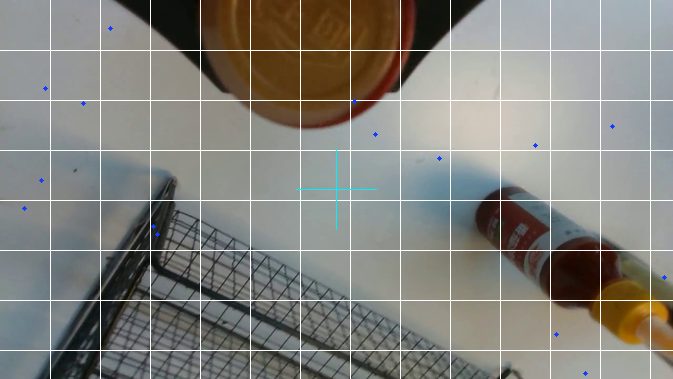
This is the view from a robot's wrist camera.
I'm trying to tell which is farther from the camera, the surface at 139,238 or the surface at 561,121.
the surface at 561,121

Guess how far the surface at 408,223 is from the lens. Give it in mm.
376 mm

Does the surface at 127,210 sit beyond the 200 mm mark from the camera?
yes

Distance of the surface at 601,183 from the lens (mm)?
391 mm

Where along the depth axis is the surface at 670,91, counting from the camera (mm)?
367 mm

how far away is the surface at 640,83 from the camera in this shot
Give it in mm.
360 mm

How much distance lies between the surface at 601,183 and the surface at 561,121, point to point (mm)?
72 mm

